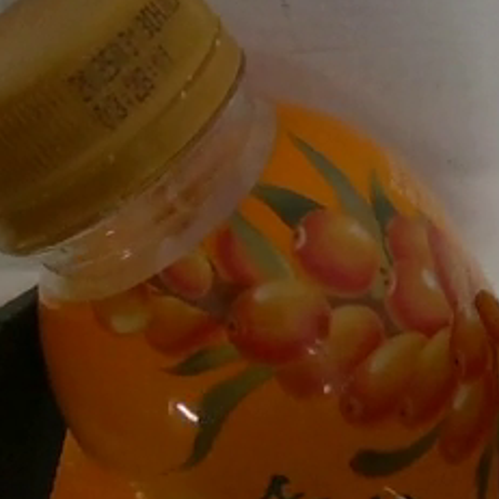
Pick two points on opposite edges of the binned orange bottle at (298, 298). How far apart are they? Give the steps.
Actual span: about 5.5 cm
Endpoints: (111, 467), (423, 186)
Span in the image = sqrt((423 - 111)^2 + (467 - 186)^2) = 420 px
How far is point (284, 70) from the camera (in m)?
0.139
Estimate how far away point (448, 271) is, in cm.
11.4
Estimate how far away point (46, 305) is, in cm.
10.4
